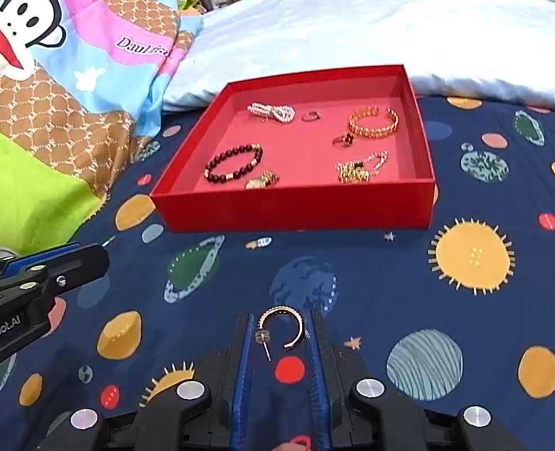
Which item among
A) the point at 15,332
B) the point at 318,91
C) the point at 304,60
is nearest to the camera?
the point at 15,332

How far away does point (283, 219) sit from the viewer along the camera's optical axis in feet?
0.936

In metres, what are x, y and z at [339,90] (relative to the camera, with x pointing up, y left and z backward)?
(0.177, -0.081, -0.430)

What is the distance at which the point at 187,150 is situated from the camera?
359 millimetres

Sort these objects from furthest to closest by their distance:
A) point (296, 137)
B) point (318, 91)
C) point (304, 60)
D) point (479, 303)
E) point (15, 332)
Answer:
1. point (304, 60)
2. point (318, 91)
3. point (296, 137)
4. point (479, 303)
5. point (15, 332)

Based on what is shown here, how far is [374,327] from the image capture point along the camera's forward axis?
21.9 centimetres

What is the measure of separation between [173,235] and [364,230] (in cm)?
17.8

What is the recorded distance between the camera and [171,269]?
0.295m

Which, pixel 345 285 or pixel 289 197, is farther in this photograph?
pixel 289 197

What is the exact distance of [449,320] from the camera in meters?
0.208

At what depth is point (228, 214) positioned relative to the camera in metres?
0.294

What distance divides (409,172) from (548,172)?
0.155 m

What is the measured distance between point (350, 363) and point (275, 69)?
47.2 cm

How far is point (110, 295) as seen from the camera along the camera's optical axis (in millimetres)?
293

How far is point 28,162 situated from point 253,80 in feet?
1.052

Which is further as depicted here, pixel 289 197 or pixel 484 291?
pixel 289 197

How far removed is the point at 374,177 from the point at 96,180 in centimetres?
35.3

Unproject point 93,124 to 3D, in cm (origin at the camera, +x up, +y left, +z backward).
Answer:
(15.7, 28.1, -46.9)

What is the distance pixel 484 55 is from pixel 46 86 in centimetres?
66.3

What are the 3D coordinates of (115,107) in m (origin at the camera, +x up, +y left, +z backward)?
(0.180, 0.245, -0.470)

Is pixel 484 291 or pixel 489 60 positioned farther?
pixel 489 60

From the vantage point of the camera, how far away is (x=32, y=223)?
33.6 centimetres

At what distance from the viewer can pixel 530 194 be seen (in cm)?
26.2
